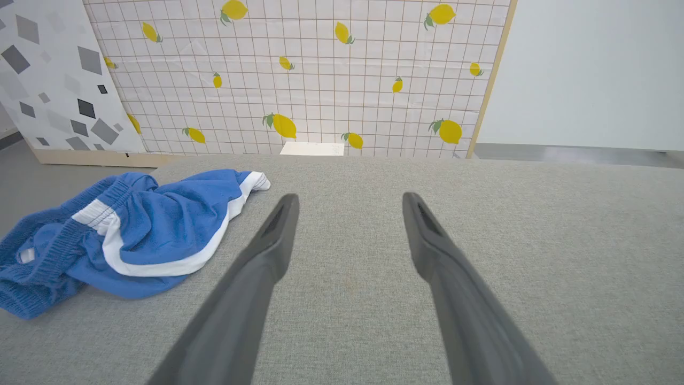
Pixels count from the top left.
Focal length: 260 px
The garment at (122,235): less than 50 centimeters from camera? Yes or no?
yes
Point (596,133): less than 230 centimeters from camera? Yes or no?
yes
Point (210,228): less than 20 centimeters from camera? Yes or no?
no
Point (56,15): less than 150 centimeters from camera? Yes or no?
yes
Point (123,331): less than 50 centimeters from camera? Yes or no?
yes
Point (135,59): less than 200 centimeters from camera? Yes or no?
yes
